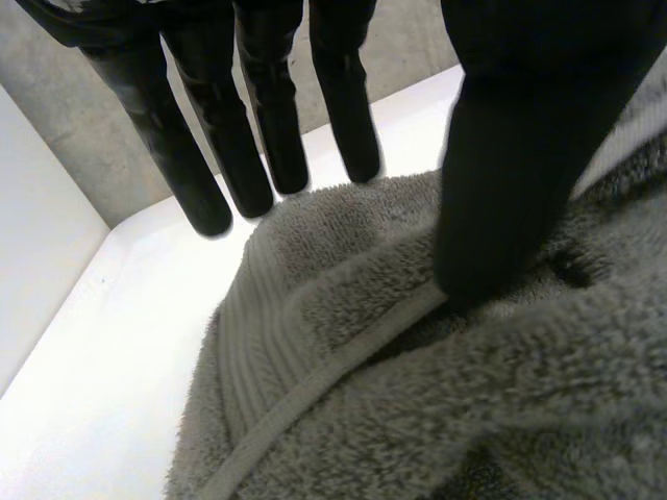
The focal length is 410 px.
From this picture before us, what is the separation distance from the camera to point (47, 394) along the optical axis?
28.2 centimetres

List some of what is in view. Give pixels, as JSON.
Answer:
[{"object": "towel", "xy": [417, 396]}]

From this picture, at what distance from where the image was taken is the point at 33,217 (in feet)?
1.487

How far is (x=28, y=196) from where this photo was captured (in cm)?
46.3

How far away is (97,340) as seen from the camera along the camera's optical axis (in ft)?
1.047

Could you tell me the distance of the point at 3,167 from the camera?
1.464 ft

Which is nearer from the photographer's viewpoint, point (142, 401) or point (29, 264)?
point (142, 401)

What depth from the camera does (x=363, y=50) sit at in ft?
1.982

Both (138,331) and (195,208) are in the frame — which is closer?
(195,208)

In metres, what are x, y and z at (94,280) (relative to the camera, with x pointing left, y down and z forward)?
(0.261, 0.030, 0.442)

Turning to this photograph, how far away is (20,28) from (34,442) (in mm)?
514

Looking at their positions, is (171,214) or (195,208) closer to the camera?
(195,208)

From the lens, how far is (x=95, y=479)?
7.72 inches

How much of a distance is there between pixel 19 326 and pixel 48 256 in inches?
4.40

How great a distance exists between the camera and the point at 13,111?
51.2 cm

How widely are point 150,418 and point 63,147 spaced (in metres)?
0.508

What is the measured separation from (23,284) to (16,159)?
180 millimetres

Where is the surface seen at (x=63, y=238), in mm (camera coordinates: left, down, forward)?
(325, -19, 485)
